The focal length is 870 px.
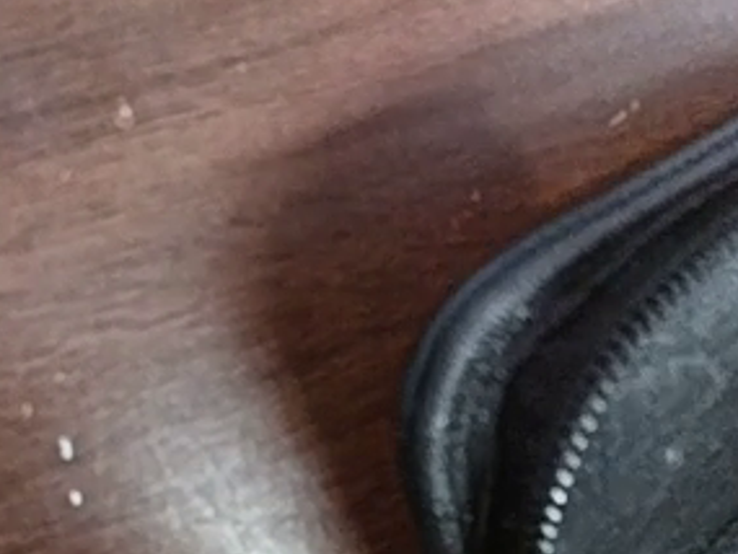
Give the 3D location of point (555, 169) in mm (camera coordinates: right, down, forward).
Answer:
(27, -15, 122)

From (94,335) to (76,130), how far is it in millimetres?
23

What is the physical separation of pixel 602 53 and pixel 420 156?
0.124ft

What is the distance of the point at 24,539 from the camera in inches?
3.48

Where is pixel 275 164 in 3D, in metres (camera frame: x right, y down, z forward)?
(-0.011, -0.013, 0.103)

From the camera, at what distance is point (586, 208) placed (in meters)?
0.119

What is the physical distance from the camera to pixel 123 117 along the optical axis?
0.094 metres

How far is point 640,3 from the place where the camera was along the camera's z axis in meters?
0.132

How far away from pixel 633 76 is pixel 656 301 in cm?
4.6

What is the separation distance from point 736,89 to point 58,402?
0.396ft

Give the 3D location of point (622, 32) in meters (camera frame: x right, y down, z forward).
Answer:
(0.040, -0.038, 0.130)

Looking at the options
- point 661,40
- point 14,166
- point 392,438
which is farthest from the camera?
point 661,40

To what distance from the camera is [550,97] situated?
122 mm

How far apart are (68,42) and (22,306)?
30 millimetres

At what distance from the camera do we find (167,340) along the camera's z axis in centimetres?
9.6

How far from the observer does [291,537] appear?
103 millimetres

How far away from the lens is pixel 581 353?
98mm

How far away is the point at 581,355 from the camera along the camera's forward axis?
0.321 ft

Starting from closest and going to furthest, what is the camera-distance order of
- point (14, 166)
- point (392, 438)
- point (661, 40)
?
point (14, 166) < point (392, 438) < point (661, 40)

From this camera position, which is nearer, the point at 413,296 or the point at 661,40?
the point at 413,296

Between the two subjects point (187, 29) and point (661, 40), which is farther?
point (661, 40)

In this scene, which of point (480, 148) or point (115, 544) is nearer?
point (115, 544)
